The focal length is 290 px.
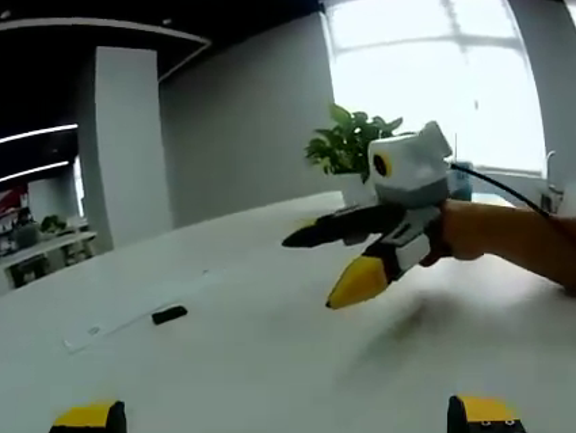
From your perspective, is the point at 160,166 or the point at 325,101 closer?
the point at 325,101

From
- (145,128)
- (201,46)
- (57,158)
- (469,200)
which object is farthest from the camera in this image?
(57,158)

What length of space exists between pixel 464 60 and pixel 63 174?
6.792 m

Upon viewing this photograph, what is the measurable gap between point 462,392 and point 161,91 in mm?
4209

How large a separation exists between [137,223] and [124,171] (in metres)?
0.504

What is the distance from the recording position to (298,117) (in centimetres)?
251.3

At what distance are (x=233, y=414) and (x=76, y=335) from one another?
0.827 ft

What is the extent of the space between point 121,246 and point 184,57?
2277 mm

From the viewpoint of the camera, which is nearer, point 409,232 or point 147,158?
point 409,232

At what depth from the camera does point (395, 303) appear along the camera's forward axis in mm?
276

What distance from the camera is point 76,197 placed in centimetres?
484.2

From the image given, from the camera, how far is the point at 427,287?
1.002 feet

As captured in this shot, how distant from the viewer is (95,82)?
1965 millimetres

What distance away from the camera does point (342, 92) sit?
2356 mm

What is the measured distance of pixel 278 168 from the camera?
8.929 ft

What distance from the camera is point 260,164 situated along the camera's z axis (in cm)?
282.5

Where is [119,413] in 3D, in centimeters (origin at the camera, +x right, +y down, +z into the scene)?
(-6.6, 7.3, 7.8)

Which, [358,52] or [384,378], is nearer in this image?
[384,378]

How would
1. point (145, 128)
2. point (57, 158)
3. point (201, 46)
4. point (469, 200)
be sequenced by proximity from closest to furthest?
point (469, 200), point (145, 128), point (201, 46), point (57, 158)

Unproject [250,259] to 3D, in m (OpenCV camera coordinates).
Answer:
(-0.066, 0.075, 0.494)

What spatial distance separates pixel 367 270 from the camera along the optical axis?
0.650ft

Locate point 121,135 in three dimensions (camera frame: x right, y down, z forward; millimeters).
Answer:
(-1491, -813, 2248)

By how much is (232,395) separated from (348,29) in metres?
2.820
